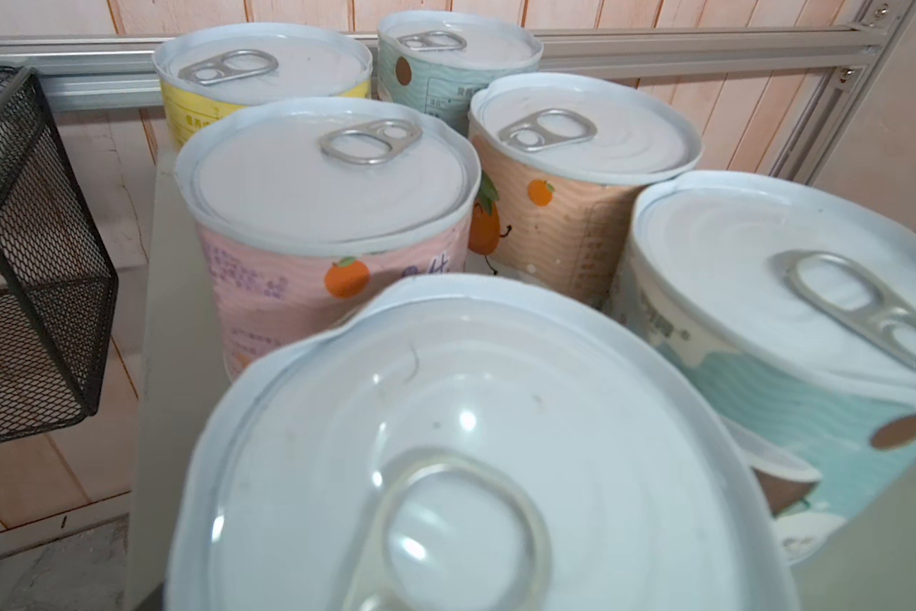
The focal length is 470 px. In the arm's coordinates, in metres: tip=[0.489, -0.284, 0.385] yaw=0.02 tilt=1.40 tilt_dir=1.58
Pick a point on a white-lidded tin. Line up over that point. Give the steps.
White-lidded tin: pixel (473, 493)
Spot straight below the gripper: (448, 539)
Gap right in the image: about 0.001 m
Gap up in the image: about -0.011 m, ignoring height (the point only appears above the landing spot because of the viewpoint)
Image right, in the arm's axes = (cos(yaw), sin(yaw)) = (cos(0.02), sin(0.02)) = (1.000, 0.020)
Image up, in the arm's axes = (-sin(yaw), cos(yaw)) = (-0.020, 1.000)
Move = gap right * image right + gap up * image up = 0.001 * (1.000, 0.020) + (-0.011) * (-0.020, 1.000) = (0.001, -0.011) m
New position = tip + move = (0.489, -0.284) + (0.001, -0.011) = (0.490, -0.295) m
Length of the move = sqrt(0.001^2 + (-0.011)^2) = 0.011 m
Lined up to begin with (within 0.02 m)? 0.011 < 0.02, so yes
